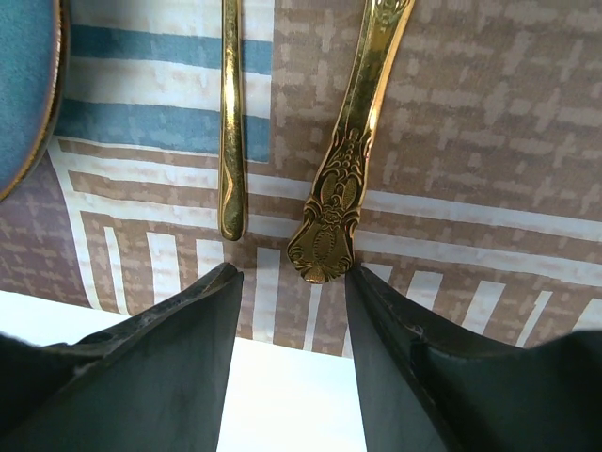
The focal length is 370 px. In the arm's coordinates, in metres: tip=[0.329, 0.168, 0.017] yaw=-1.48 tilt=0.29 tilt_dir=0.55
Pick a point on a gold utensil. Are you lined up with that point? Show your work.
Gold utensil: pixel (321, 249)
Going straight down, the gripper lands at: (292, 269)
Gap right in the image ≈ 0.011 m
Gap up in the image ≈ 0.012 m
Image right, in the arm's axes = (cos(yaw), sin(yaw)) = (cos(-1.48), sin(-1.48)) = (0.091, -0.996)
Image up, in the arm's axes = (-sin(yaw), cos(yaw)) = (0.996, 0.091)
Move = gap right × image right + gap up × image up = 0.011 × (0.091, -0.996) + 0.012 × (0.996, 0.091) = (0.013, -0.010) m
New position = tip + move = (0.329, 0.168) + (0.013, -0.010) = (0.342, 0.158) m
Distance to move = √(0.013² + (-0.010)²) = 0.016 m
Lined up (within 0.02 m)? 0.016 < 0.02, so yes
